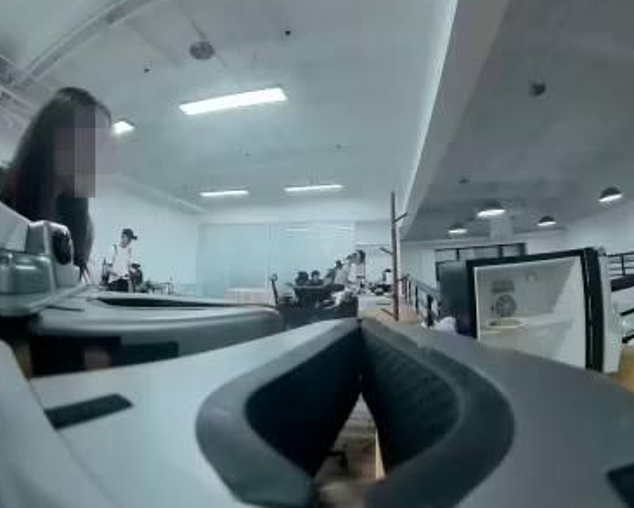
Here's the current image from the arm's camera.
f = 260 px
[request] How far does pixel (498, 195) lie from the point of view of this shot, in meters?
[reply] about 4.947 m
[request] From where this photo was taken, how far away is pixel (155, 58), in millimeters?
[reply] about 2371 mm
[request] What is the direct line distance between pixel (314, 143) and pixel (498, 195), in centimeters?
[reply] about 428.2 cm
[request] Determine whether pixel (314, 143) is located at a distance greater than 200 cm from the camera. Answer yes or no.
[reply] yes
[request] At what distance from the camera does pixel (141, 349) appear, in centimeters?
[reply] about 8.4 cm
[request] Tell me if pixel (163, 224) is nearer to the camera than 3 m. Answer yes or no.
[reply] no
